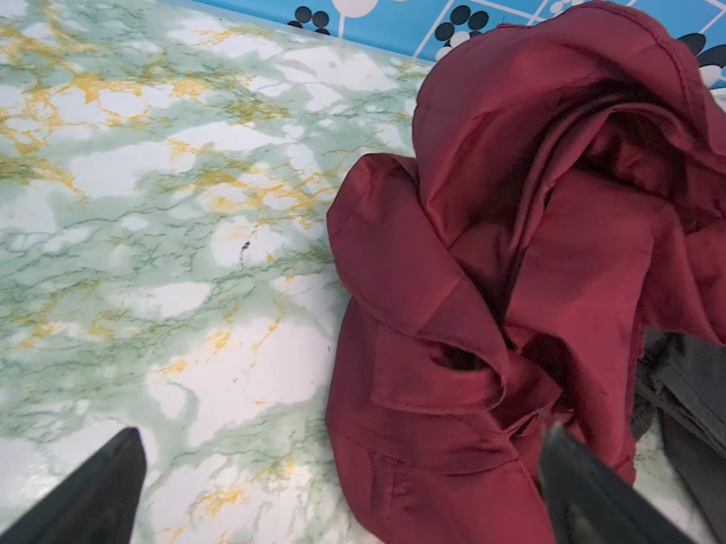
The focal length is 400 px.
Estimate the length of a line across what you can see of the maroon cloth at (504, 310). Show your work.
Physical size ≈ 29.5 cm
Opposite edges: (367, 528), (676, 40)
Size in pixels = √((676 - 367)² + (528 - 40)²) = 578 px
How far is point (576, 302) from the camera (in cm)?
21.0
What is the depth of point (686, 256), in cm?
23.1
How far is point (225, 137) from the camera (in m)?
0.375
